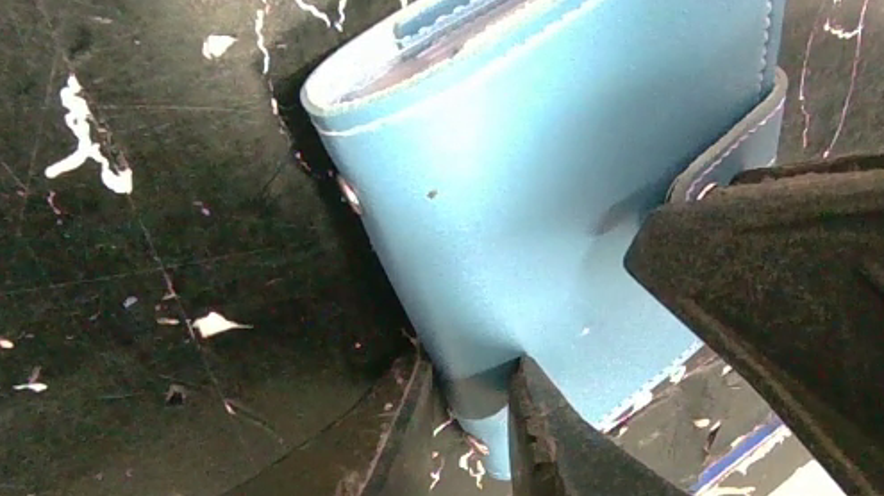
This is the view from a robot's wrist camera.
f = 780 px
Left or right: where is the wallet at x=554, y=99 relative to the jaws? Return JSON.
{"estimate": "right"}

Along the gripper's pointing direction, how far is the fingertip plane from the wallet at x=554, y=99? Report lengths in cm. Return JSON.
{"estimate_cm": 0.5}

